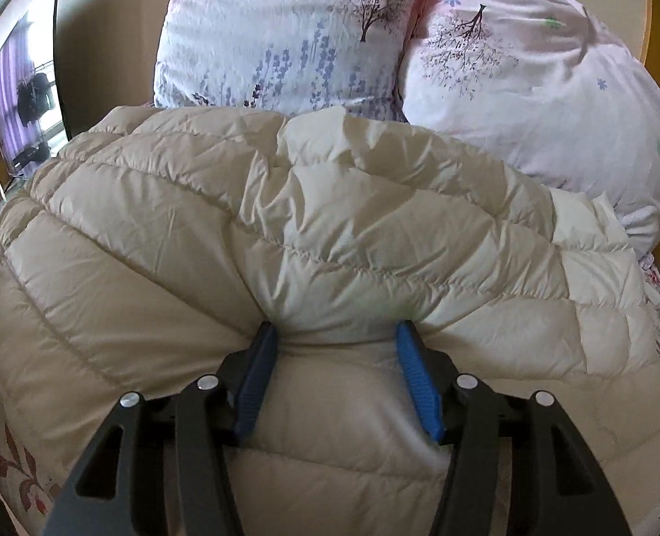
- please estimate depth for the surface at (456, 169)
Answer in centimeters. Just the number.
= 12.9
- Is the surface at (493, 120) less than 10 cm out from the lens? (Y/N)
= N
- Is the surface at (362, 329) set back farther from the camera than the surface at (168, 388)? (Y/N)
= Y
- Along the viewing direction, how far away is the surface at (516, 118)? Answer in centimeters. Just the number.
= 22.7
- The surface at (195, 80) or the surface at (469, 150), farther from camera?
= surface at (195, 80)
